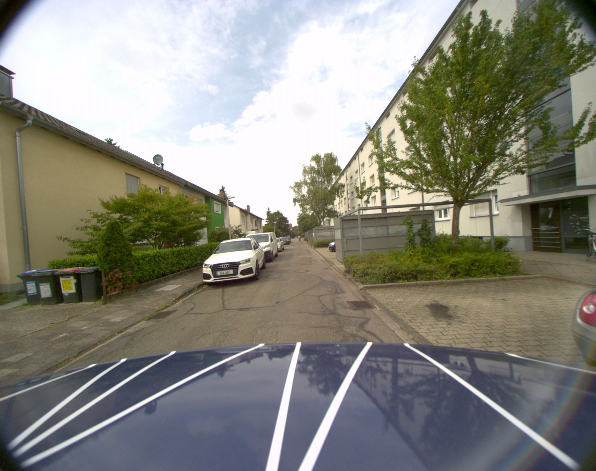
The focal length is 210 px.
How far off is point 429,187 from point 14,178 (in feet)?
40.6

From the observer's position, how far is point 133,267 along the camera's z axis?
20.7 ft

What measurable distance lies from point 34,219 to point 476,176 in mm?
14406

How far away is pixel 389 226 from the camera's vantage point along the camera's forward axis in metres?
9.86

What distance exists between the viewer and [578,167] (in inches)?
298

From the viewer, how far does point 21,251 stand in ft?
21.9

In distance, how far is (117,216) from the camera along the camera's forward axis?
8.58 meters

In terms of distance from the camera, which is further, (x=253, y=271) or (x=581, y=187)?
(x=581, y=187)

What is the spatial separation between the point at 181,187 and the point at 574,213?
2285cm

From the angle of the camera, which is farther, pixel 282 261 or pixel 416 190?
pixel 282 261

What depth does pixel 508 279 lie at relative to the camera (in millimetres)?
5781

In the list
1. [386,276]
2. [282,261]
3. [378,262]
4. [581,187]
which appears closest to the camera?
[386,276]

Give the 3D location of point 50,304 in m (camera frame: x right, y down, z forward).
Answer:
(-6.48, 1.73, 5.44)

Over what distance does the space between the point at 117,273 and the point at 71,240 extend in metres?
4.68

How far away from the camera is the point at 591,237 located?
6.60 meters

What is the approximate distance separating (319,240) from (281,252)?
4.65 metres

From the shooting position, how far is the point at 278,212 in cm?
7902

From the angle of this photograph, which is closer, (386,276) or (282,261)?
(386,276)

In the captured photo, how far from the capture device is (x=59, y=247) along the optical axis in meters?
7.75

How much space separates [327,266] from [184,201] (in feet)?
24.7

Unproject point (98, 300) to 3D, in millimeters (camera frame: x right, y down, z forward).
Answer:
(-5426, 1681, 5648)

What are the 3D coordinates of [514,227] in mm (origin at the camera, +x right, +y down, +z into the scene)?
(10259, -480, 9961)

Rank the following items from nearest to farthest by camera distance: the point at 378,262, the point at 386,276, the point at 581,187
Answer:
the point at 386,276 → the point at 378,262 → the point at 581,187
